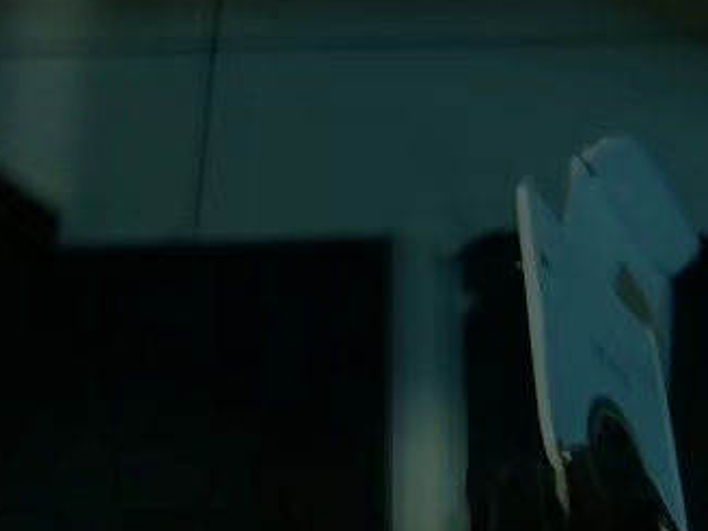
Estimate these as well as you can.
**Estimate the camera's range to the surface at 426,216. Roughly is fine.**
In camera coordinates, the surface at 426,216 has a depth of 76 cm.

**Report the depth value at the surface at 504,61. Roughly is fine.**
In this image, the depth of the surface at 504,61 is roughly 80 cm.

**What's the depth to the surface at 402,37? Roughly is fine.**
The surface at 402,37 sits 82 cm from the camera.

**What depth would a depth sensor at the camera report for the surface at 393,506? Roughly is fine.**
In camera coordinates, the surface at 393,506 has a depth of 68 cm.

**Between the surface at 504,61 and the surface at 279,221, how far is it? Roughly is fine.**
The surface at 504,61 lies at a distance from the surface at 279,221 of about 24 cm.

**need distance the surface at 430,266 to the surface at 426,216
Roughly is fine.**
Straight-line distance, the surface at 430,266 to the surface at 426,216: 5 cm.

